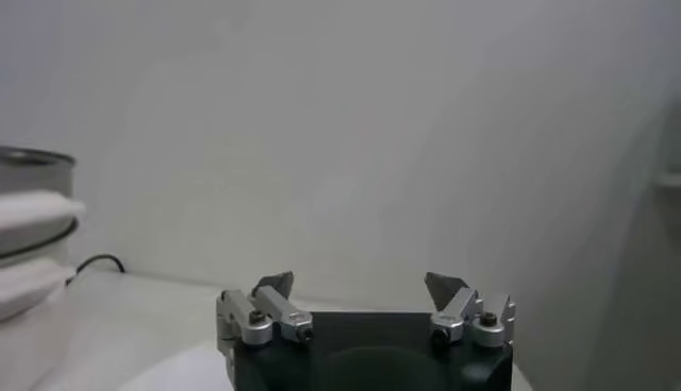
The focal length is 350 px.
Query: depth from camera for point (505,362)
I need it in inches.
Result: 5 inches.
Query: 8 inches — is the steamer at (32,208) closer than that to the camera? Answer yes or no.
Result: No.
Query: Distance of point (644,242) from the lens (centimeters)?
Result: 54 centimeters.
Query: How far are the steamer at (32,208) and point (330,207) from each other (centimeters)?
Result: 38 centimeters.
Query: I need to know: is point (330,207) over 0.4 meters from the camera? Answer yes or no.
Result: Yes.
